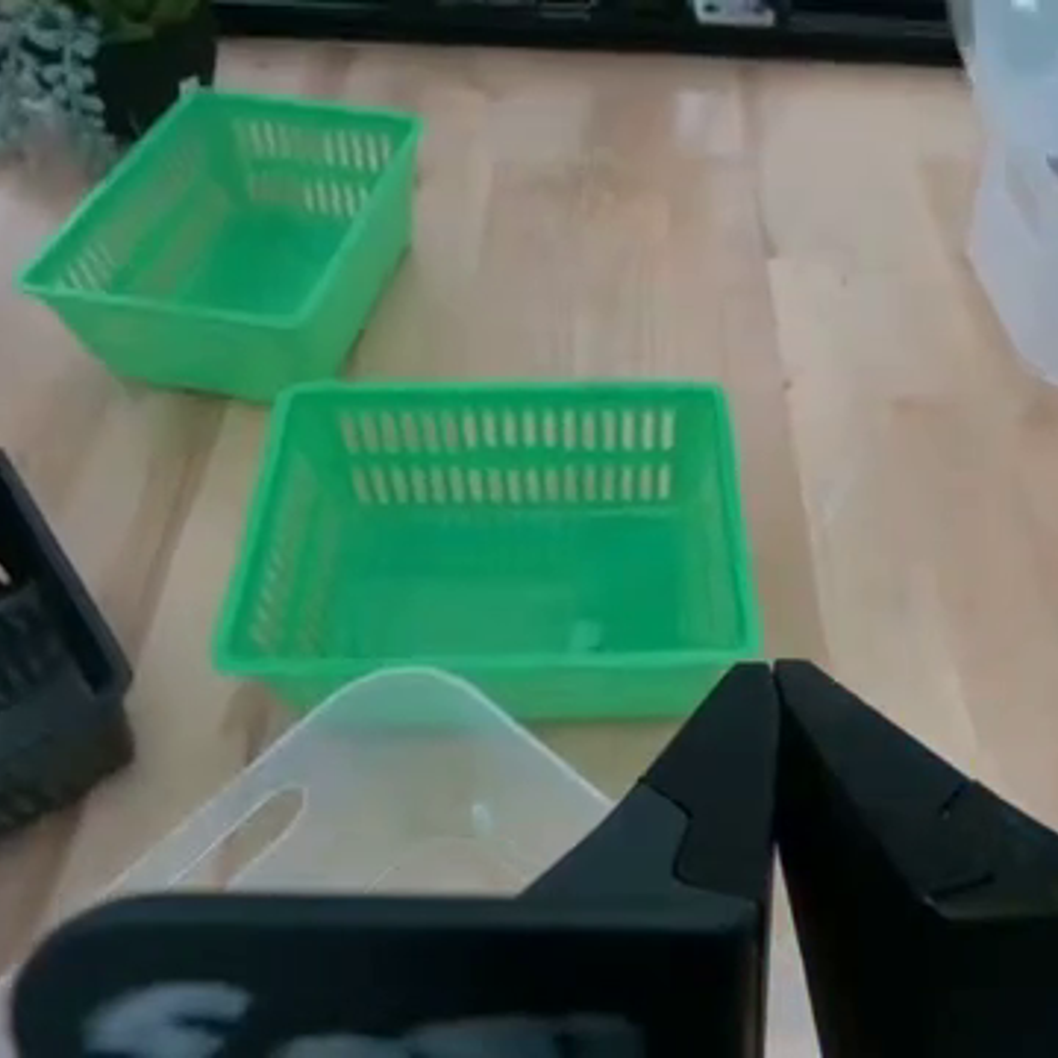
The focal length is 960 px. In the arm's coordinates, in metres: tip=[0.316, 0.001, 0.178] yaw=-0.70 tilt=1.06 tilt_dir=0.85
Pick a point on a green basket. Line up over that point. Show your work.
Green basket: at (495, 536)
Spot straight below the gripper: (683, 1057)
Gap right in the picture ≈ -0.070 m
Gap up in the picture ≈ 0.171 m
Picture right, in the arm's axes = (cos(yaw), sin(yaw)) = (cos(-0.70), sin(-0.70)) = (0.765, -0.644)
Picture up, in the arm's axes = (-sin(yaw), cos(yaw)) = (0.644, 0.765)
Move = gap right * picture right + gap up * picture up = -0.070 * (0.765, -0.644) + 0.171 * (0.644, 0.765) = (0.057, 0.176) m
Goal = tip + move = (0.316, 0.001) + (0.057, 0.176) = (0.373, 0.177) m
Length of the move = sqrt(0.057^2 + 0.176^2) = 0.185 m
Lined up before the move (within 0.02 m)? 0.185 >= 0.02, so no
